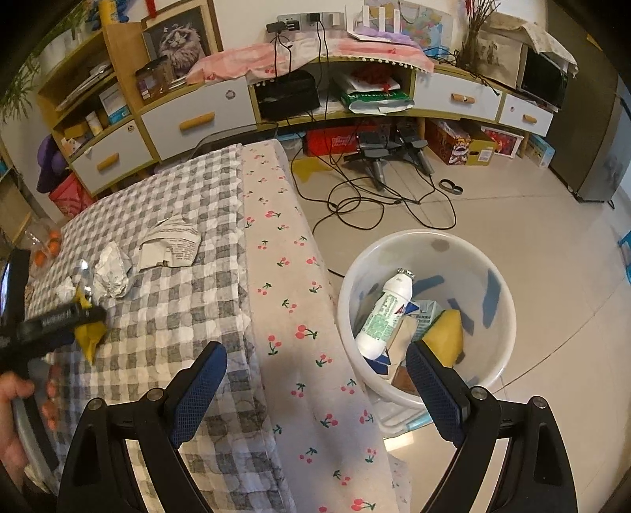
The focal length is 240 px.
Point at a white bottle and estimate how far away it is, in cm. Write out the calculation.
Location: (389, 312)
Opposite edges: (373, 307), (401, 322)
Apparent size = sqrt((401 - 373)^2 + (322 - 307)^2) = 32 px
Real size: about 3.8 cm
Depth = focal length * real size / apparent size = 240 * 3.8 / 32 = 28.5 cm
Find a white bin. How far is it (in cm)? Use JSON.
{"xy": [501, 284], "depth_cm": 20.4}
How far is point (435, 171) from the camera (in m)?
0.798
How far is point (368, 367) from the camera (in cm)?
18.8
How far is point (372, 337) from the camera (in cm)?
27.4
